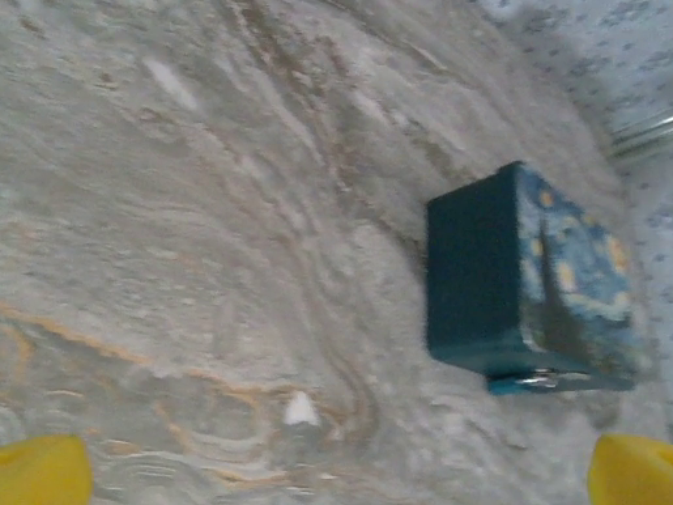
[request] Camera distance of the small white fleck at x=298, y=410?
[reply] 26.3 centimetres
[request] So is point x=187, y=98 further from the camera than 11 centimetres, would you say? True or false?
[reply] true
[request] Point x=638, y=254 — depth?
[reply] 77.1 centimetres
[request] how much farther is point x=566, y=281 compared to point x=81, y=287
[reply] 14.0 centimetres
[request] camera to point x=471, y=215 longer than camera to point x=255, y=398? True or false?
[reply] true
